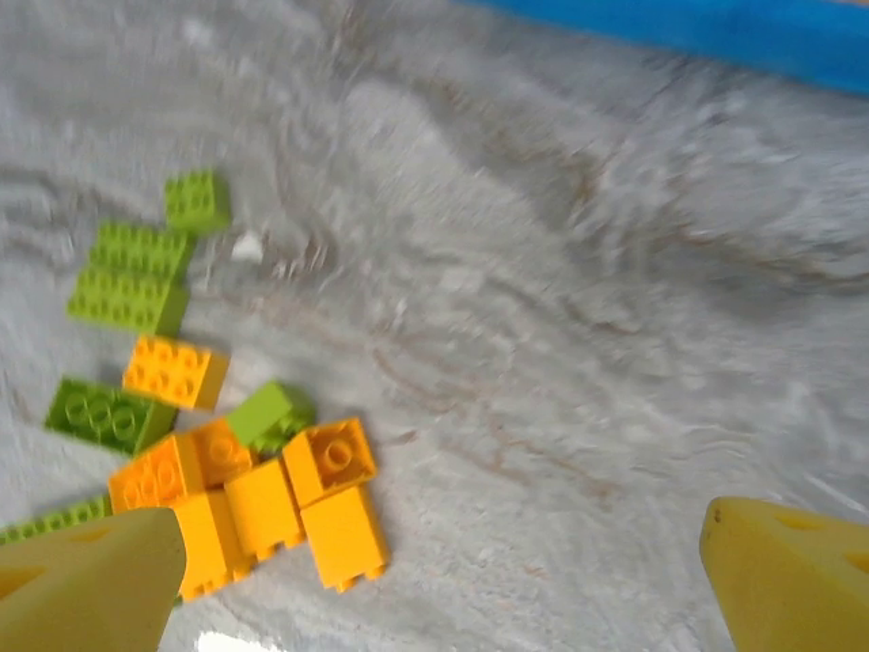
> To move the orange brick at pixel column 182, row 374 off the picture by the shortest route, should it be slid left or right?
left
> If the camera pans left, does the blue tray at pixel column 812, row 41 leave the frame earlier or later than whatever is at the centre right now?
earlier
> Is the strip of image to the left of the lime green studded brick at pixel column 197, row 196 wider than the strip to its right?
no
